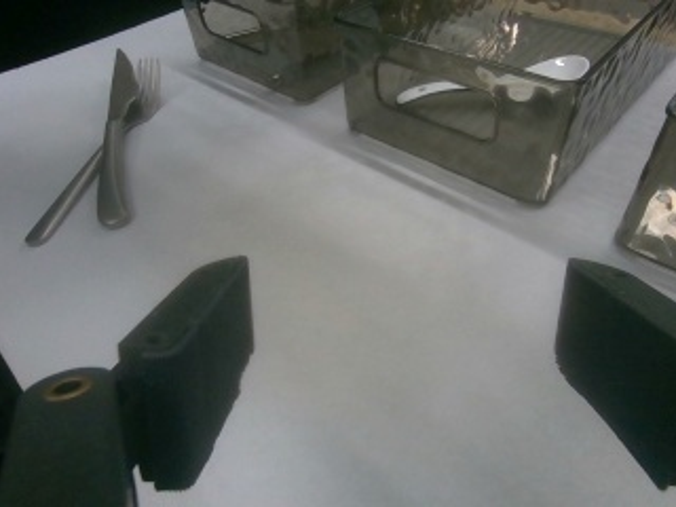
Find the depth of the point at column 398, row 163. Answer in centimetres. 29.7 cm.
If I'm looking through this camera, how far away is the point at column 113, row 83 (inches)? 15.2 in.
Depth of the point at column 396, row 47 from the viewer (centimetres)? 25.4 cm.
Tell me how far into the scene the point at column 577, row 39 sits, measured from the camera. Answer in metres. 0.395 m.
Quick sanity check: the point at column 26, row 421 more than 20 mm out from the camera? Yes.
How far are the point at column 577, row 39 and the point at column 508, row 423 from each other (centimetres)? 36.8 cm.
